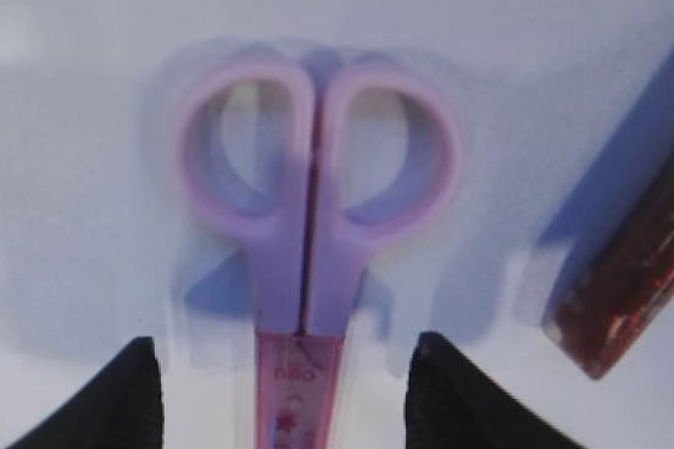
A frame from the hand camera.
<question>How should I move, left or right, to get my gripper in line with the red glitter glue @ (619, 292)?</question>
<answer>right</answer>
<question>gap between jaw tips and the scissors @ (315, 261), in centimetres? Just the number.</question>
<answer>2.1</answer>
